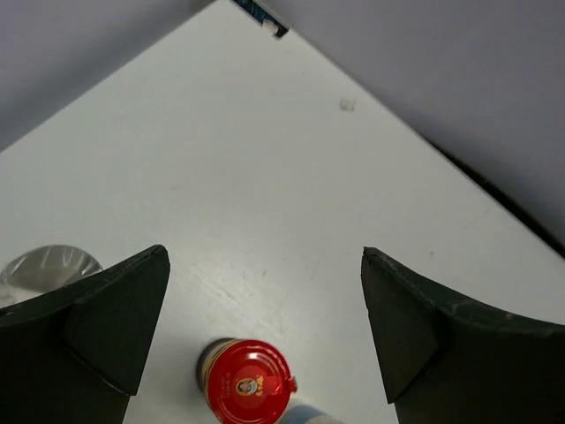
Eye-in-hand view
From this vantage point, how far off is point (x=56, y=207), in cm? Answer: Close to 38.7 cm.
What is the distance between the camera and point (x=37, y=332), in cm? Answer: The camera is 6.9 cm from point (x=37, y=332).
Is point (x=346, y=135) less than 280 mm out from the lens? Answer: no
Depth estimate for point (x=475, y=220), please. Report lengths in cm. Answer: Its depth is about 56.0 cm.
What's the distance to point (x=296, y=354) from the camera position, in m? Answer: I'd estimate 0.412 m.
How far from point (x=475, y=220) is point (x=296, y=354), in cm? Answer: Approximately 37.1 cm.
